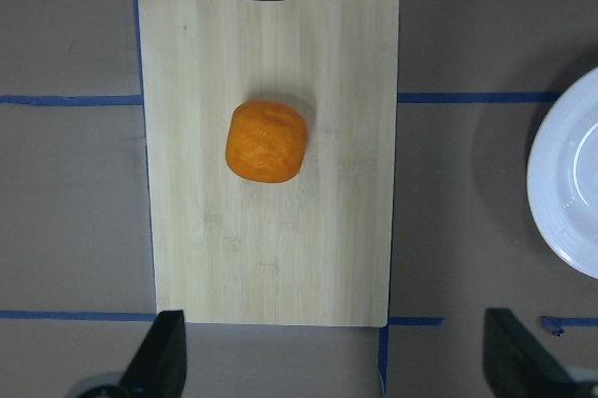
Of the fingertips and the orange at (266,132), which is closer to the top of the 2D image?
The orange at (266,132) is nearer the top of the 2D image than the fingertips.

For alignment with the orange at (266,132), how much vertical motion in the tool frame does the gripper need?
I'd say 4 centimeters up.

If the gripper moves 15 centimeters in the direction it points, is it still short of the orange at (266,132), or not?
Yes.

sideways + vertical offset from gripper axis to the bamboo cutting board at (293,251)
In the gripper's frame, pointing the fingers straight at the bamboo cutting board at (293,251) calls for a shift of 1 centimeter left and 8 centimeters down.

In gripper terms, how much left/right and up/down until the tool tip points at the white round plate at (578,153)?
Needs 25 centimeters right and 2 centimeters up to point at the white round plate at (578,153).

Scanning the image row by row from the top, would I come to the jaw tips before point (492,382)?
Yes.

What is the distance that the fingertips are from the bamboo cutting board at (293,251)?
Roughly 32 centimeters.

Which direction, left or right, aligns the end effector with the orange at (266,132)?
That's left.

